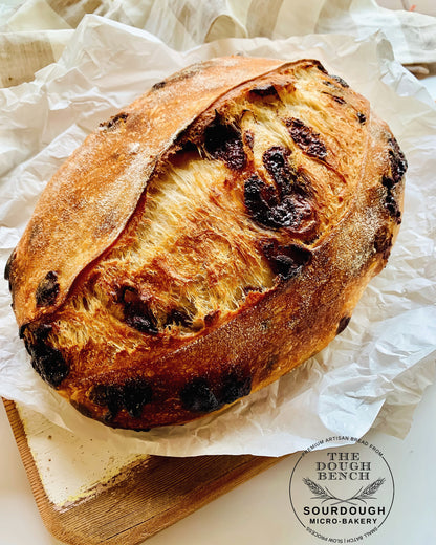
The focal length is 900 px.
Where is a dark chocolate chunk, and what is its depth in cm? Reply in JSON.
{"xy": [276, 202], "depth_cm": 47.8}
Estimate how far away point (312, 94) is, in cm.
51.8
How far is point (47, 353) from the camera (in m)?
0.465
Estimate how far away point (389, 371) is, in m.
0.509
